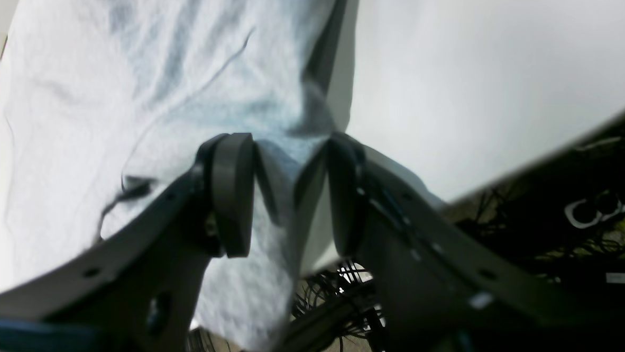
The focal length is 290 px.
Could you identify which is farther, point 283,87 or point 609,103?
point 283,87

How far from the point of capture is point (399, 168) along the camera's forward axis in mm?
112

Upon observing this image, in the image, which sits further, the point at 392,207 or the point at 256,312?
the point at 256,312

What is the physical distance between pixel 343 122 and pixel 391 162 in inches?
1.04

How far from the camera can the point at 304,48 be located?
0.364 ft

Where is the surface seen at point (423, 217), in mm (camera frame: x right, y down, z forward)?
(27, 10, 71)

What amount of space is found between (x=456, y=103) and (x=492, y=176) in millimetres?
28

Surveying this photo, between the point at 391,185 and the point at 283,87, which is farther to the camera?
the point at 283,87

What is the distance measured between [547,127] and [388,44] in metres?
0.063

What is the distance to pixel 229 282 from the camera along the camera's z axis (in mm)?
134

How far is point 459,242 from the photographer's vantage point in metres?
0.063

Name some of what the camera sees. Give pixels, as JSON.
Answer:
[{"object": "T-shirt", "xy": [126, 86]}]

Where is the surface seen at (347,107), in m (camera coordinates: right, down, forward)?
(0.015, -0.029, 0.123)

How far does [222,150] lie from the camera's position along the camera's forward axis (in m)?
0.089

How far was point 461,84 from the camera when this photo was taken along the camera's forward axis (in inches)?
4.02

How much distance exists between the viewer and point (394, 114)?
4.49 inches

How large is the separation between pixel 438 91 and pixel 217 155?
0.081 meters

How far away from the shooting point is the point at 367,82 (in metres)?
0.121
